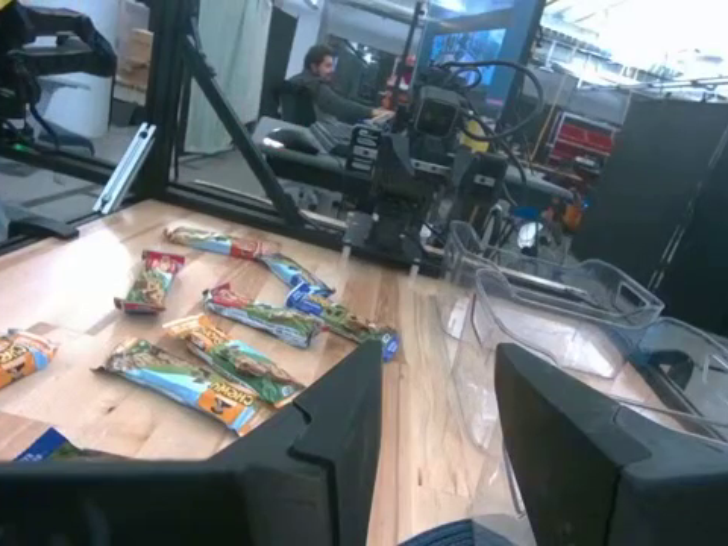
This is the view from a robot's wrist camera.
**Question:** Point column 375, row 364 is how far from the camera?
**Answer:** around 9.3 centimetres

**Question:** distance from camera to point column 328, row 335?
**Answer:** around 50.8 centimetres

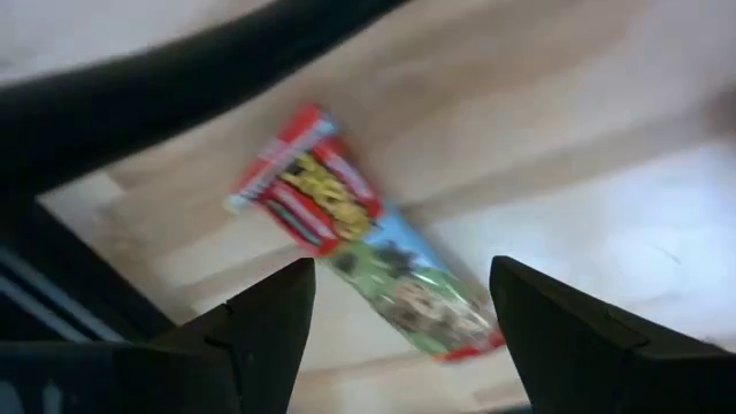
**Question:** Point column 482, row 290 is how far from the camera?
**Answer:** around 15.9 centimetres

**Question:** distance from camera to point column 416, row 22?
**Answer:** around 10.1 centimetres

